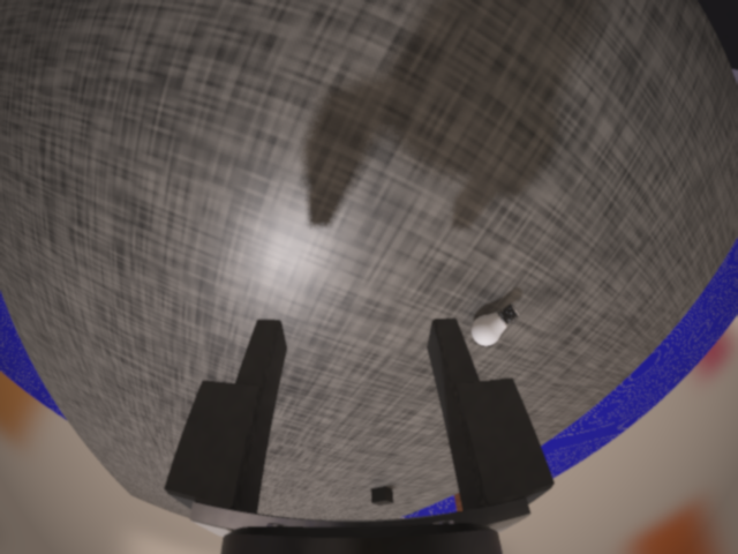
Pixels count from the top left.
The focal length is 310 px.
Operator: Judging by depth only, is the cube at (x=382, y=495) nearer to the viewer than pixel (x=183, y=406)?
Robot: No.
Operator: Distance from camera to pixel (x=34, y=329) minus distance to pixel (x=526, y=119): what is it?
Robot: 8.1 centimeters.
Operator: Measure the bulb at (x=494, y=324) to the cube at (x=382, y=495), straight line.
Robot: 37.5 centimeters.
Operator: Report the point-to-point distance between pixel (x=183, y=406) and pixel (x=150, y=247).
Robot: 20.1 centimeters.
